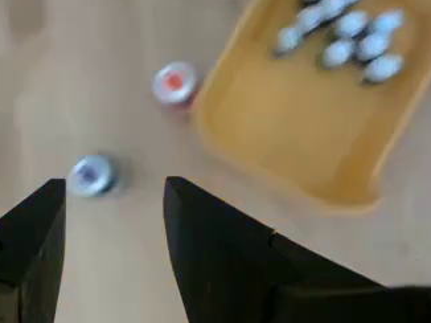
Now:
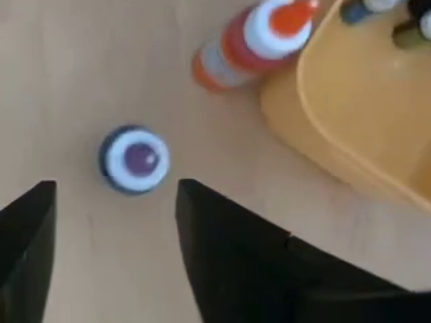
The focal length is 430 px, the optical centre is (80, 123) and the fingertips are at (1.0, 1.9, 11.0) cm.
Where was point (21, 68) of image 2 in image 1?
[47, 119]
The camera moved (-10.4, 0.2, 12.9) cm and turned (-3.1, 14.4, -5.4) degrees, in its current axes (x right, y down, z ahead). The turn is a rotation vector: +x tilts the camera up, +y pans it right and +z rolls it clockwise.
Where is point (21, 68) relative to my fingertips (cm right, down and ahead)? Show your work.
Match in image 1: (47, 119)
Lens distortion: small
Corrected for the turn = (47, 119) rotated by (3.1, -14.4, 5.4) degrees = (-65, 86)
Disparity in x = -65 − 21 = -86 px
Pixels from centre = -65 − 80 = -145 px
Depth = (focal length × move right − pixels from centre × move ahead) / disparity = (430 × (-10.4) − (-145) × 12.9) / (-86) = (-4472 − (-1870.5)) / (-86) = -2601.5 / (-86) = 30.2 cm
Right of the camera = (x − centre x) × depth / focal length = (21 − 80) × 30.2 / 430 = -4.1 cm
Down from the camera = (y − centre y) × depth / focal length = (68 − 123) × 30.2 / 430 = -3.9 cm
From the fingertips = (right, down, depth) − fingertips = (-4.1, -3.9, 30.2) − (1.0, 1.9, 11.0) = (-5.1, -5.8, 19.2) cm
Between the fingers? no
